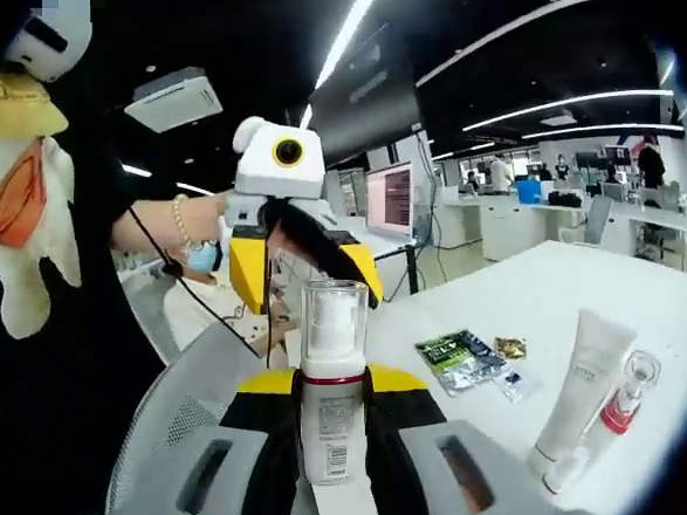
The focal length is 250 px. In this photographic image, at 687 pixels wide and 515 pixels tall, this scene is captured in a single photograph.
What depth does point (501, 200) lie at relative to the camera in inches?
109.05

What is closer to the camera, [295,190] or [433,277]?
[295,190]

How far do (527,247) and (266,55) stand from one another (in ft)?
11.266

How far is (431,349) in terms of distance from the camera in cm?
42.0

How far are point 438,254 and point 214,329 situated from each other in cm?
358.8

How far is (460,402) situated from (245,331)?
2.200ft

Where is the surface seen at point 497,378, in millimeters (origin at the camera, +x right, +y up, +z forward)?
(242, -187, 296)

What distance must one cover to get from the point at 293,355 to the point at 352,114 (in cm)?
73.1

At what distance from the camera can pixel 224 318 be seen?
2.300 ft

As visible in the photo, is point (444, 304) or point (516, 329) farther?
point (444, 304)

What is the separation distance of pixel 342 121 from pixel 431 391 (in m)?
0.842

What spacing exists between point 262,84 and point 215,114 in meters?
0.853

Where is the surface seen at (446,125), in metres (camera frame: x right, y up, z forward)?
(2.293, 2.896, 4.559)

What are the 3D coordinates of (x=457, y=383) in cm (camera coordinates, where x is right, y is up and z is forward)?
(17.6, -19.3, 31.6)

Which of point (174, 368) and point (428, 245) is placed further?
point (428, 245)

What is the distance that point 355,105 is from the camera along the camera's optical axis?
0.693m

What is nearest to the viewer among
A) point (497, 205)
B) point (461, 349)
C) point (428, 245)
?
point (461, 349)

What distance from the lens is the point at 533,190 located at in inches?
81.78

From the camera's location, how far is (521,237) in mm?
2192

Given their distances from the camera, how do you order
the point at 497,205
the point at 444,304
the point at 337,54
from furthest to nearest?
1. the point at 497,205
2. the point at 337,54
3. the point at 444,304

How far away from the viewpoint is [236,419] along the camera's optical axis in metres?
0.061

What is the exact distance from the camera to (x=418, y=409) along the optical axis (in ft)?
0.227

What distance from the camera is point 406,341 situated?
470mm
